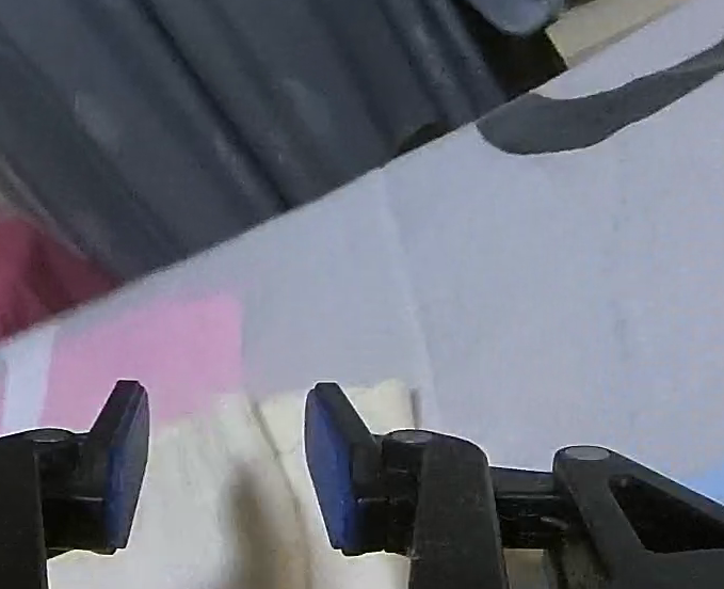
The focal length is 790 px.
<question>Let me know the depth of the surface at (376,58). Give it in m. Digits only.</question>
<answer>1.150</answer>
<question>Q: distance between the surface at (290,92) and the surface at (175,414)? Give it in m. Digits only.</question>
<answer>0.945</answer>
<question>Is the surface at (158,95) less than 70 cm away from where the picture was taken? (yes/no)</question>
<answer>No</answer>
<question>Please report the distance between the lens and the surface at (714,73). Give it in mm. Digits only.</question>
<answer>247</answer>
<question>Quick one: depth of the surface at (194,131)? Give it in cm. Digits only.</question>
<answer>115.5</answer>
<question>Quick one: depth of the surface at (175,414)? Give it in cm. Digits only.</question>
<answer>27.1</answer>
